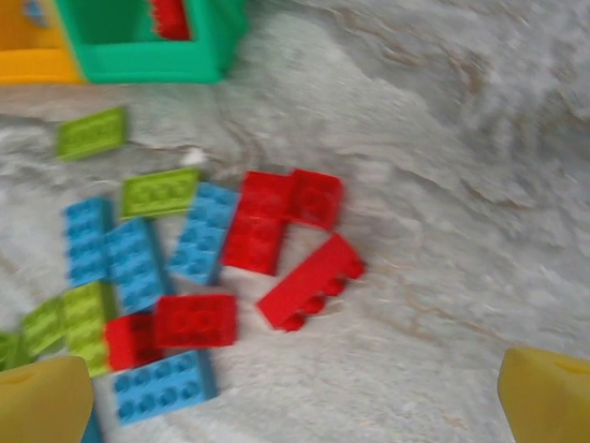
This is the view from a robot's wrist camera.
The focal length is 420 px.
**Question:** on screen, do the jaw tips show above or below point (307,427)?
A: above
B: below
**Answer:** A

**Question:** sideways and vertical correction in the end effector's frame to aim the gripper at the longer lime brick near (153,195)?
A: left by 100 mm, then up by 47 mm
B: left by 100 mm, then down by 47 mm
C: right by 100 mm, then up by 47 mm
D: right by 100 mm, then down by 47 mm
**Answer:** B

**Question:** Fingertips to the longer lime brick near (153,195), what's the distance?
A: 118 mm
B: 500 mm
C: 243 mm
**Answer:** C

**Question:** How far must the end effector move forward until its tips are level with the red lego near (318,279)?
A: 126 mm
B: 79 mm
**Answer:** A

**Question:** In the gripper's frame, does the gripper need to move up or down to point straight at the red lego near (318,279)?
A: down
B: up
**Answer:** A

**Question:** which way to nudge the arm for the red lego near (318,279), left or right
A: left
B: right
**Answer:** B

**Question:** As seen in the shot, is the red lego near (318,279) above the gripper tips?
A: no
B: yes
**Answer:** B

